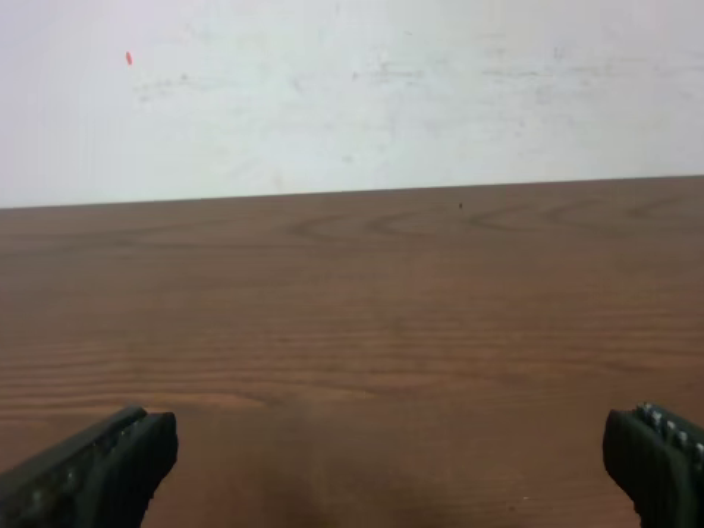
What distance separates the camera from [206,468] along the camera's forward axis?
28.1cm

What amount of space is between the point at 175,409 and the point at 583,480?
0.834 ft

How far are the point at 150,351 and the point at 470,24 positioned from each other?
18.31 inches

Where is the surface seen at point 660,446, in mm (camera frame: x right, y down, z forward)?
(55, 33, 80)

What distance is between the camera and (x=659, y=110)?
1.903 feet

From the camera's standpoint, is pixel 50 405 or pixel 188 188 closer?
pixel 50 405

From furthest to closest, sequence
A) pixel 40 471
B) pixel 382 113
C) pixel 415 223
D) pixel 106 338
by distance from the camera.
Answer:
pixel 382 113, pixel 415 223, pixel 106 338, pixel 40 471

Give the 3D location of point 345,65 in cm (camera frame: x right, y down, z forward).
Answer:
(-0.6, -22.5, 54.1)

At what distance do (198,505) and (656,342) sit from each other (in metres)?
0.332

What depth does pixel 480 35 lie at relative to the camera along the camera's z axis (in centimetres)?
53.0

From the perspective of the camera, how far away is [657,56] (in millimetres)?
547

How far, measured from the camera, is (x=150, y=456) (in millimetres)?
96

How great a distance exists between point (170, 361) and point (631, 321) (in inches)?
14.09

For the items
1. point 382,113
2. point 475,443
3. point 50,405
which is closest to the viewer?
point 475,443

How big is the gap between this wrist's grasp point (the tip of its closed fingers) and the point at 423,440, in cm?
20.7

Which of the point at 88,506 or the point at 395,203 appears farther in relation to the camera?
the point at 395,203

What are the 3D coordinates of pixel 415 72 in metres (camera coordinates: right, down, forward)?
(0.075, -0.222, 0.547)

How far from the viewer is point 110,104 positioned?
55.2 centimetres

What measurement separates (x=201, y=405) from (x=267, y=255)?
0.194 m

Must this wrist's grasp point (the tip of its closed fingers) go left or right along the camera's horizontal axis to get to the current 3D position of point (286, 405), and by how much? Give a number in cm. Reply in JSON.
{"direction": "left", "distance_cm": 5.0}

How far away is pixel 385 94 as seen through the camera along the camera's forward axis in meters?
0.558

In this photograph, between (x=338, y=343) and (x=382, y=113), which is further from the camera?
(x=382, y=113)

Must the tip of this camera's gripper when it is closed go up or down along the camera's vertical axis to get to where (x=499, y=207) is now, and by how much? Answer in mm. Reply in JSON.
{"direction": "up", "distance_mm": 101}

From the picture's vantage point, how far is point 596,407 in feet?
0.972

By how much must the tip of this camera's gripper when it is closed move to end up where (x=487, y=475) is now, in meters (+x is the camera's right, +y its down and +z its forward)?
(0.069, 0.086, 0.167)

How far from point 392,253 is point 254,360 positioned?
7.30 inches

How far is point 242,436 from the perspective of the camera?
29.8 cm
